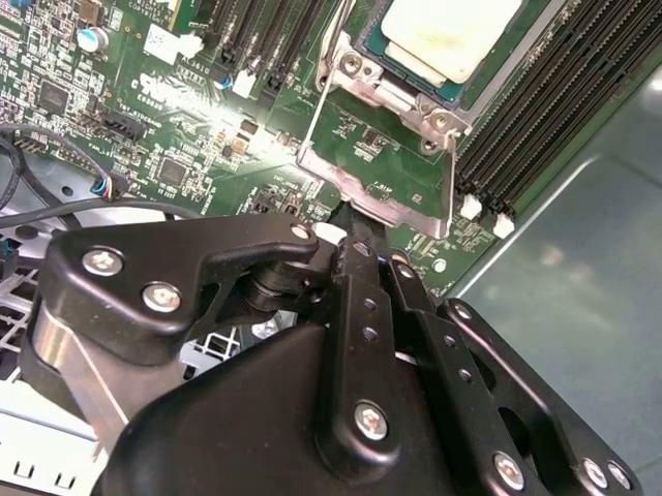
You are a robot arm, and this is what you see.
Tell me the distance from the viewpoint to the silvery cpu cover near (398, 94).
Answer: 17.4 centimetres
Tell me how far into the scene pixel (449, 481) sits, measured from the camera.
Answer: 6.7 centimetres
For this image, determine the depth of pixel (484, 241).
Answer: 21.9 centimetres
In this picture, how far from the camera is pixel (178, 131)?
Answer: 18.9 centimetres
Q: distance between pixel (484, 241) and the silvery cpu cover near (398, 94)?
Answer: 9.4 centimetres
Need depth of pixel (246, 85) from the camera.
Answer: 16.1 centimetres
